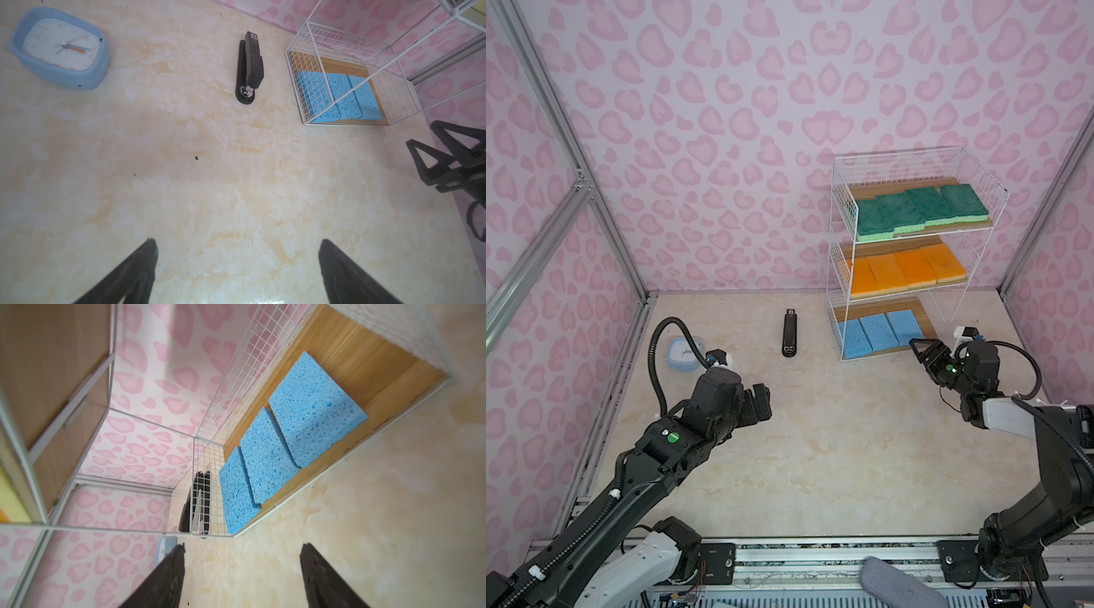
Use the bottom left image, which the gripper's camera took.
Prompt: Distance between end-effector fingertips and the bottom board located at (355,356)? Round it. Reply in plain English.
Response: The gap is 20 cm.

